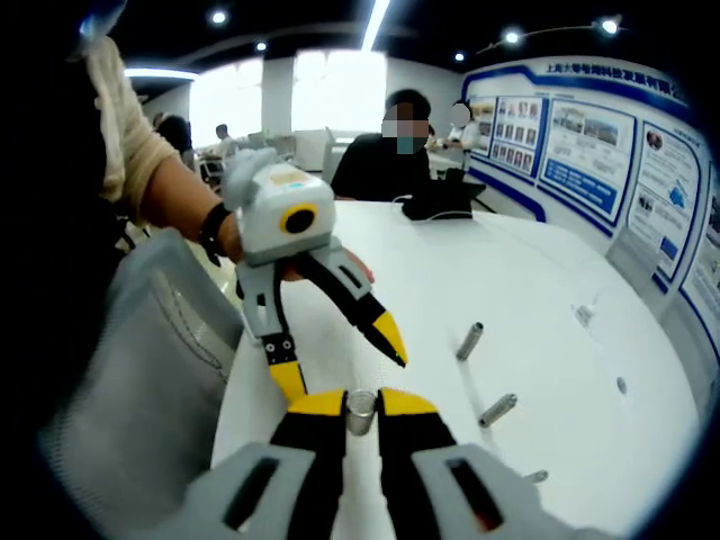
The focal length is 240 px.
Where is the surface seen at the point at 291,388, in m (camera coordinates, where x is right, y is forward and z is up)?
(-0.050, 0.146, -0.076)

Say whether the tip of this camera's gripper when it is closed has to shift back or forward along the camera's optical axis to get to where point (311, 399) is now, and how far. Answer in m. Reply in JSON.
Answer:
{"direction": "back", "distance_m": 0.040}

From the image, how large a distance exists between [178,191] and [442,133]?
4801 millimetres

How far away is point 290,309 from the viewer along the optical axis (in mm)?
313

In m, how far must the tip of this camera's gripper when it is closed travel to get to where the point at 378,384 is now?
0.119

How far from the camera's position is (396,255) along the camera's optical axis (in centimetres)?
44.5

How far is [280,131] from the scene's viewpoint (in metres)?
3.665

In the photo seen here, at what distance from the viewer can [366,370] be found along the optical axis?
24.7 cm

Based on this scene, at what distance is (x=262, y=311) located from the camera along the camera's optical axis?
160 millimetres

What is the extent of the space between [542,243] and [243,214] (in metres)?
0.784

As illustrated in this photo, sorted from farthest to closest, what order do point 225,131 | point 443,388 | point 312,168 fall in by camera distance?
point 312,168 > point 225,131 > point 443,388

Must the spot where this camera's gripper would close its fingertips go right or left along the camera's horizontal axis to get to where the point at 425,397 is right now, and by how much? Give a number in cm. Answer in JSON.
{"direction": "right", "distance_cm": 6.1}

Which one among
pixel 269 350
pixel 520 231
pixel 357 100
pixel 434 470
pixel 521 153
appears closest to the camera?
pixel 434 470

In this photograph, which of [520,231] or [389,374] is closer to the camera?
[389,374]

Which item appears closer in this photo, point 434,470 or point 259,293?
point 434,470

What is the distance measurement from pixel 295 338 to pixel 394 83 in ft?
15.615

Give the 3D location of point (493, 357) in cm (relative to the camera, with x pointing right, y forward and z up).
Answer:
(16.8, 26.2, -10.2)

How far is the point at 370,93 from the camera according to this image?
3.346m

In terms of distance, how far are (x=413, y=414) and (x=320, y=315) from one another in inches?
9.67

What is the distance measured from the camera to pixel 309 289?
350mm

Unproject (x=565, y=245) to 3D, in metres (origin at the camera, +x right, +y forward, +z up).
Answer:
(0.718, 0.608, 0.117)

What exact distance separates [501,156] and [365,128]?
247.7 cm

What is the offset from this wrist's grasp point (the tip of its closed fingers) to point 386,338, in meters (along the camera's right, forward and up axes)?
(0.014, 0.056, 0.015)

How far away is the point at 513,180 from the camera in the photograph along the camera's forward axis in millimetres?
2488

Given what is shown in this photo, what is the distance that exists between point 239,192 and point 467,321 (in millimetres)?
318

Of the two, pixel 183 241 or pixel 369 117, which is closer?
pixel 183 241

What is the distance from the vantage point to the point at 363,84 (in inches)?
127.21
